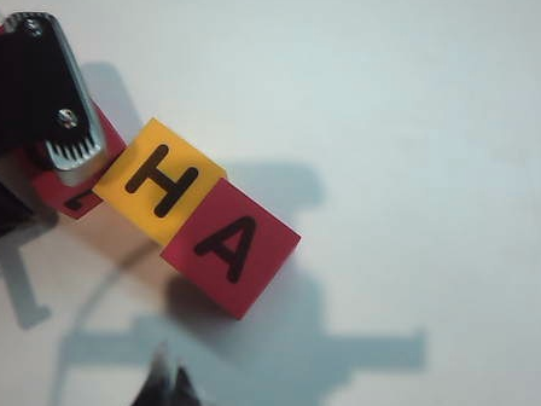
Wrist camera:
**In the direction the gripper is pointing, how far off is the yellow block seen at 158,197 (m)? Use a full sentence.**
Measured along the approach axis, the fingertips are short of the yellow block seen at 158,197 by 0.166m.

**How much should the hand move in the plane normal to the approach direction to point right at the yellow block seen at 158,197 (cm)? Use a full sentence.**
To center the yellow block seen at 158,197 on the tool axis, the gripper moves 2.7cm left and 7.7cm down.

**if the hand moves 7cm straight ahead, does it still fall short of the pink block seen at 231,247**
yep

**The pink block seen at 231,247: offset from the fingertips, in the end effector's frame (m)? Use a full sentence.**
The hand-frame displacement from the fingertips to the pink block seen at 231,247 is 0.010m right, 0.093m down and 0.147m forward.

